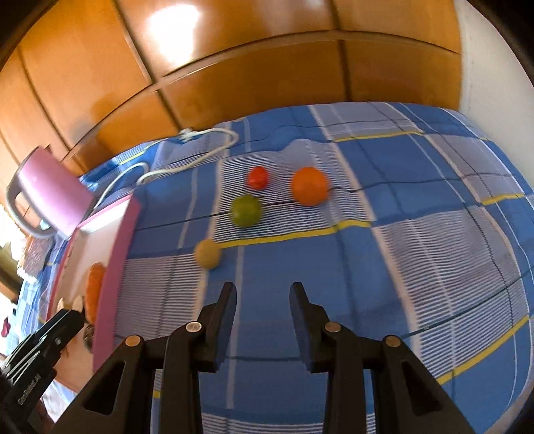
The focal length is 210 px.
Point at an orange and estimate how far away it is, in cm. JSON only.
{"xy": [310, 183], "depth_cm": 18.8}
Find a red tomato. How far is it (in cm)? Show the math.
Position in the image: (258, 177)
Endpoints: (247, 177), (268, 177)
Apparent size = 268 - 247 = 21 px
Physical size ~ 2.5 cm
Distance = focal length * physical size / apparent size = 210 * 2.5 / 21 = 25.0 cm
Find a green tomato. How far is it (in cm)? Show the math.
Position in the image: (245, 207)
Endpoints: (244, 195), (248, 226)
Apparent size = sqrt((248 - 244)**2 + (226 - 195)**2) = 31 px
Physical size ~ 3.2 cm
Distance = focal length * physical size / apparent size = 210 * 3.2 / 31 = 21.7 cm
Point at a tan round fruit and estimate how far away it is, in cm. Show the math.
Position in the image: (206, 250)
Endpoints: (201, 241), (215, 267)
Apparent size = sqrt((215 - 201)**2 + (267 - 241)**2) = 30 px
Physical size ~ 2.8 cm
Distance = focal length * physical size / apparent size = 210 * 2.8 / 30 = 19.6 cm
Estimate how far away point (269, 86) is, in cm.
34.2
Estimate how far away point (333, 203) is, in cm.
19.8
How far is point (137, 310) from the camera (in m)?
0.183
